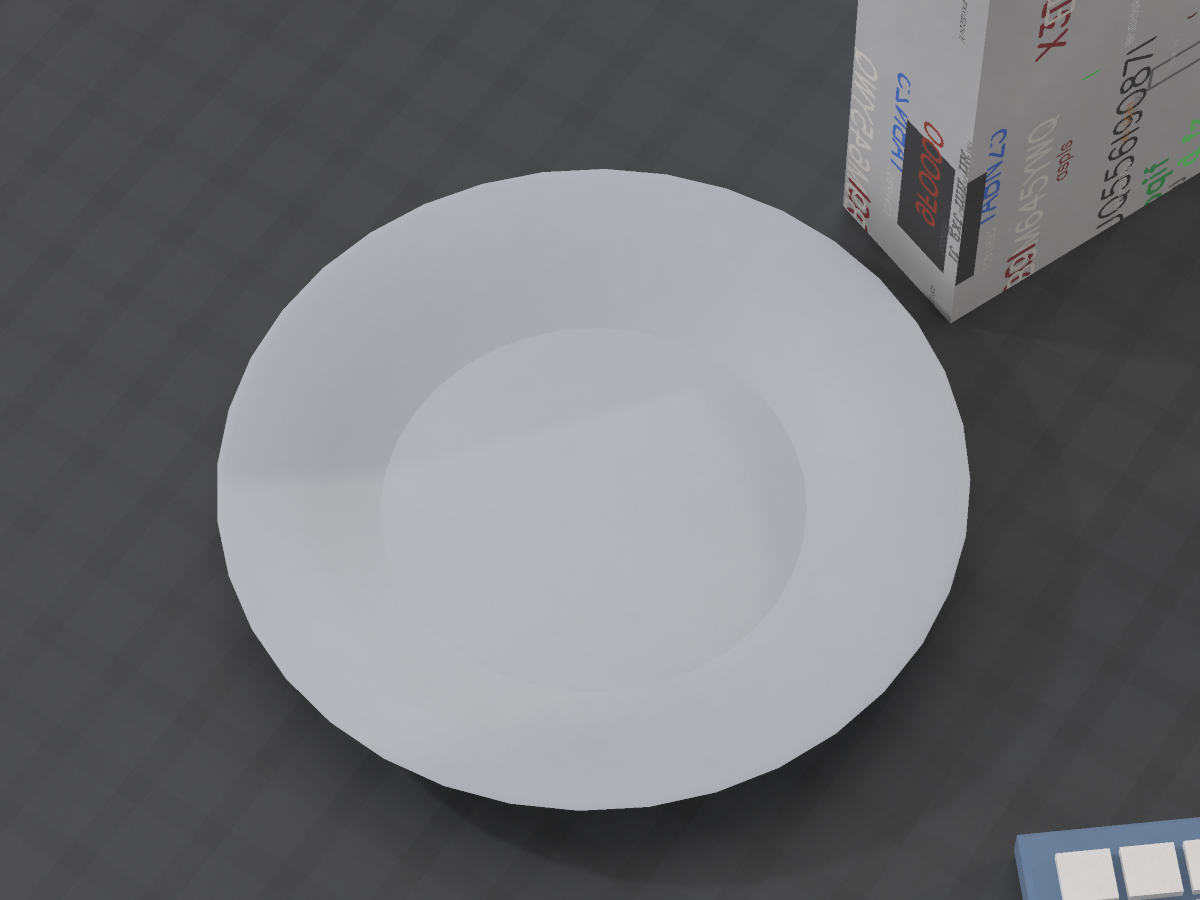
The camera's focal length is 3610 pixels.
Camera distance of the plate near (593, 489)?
around 114.3 cm
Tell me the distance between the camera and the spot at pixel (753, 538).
around 113.2 cm
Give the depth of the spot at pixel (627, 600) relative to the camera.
around 112.1 cm
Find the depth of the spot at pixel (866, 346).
around 115.4 cm
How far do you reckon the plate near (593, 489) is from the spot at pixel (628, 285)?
around 7.6 cm
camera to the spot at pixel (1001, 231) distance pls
around 115.2 cm
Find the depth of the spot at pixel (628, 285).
around 117.9 cm
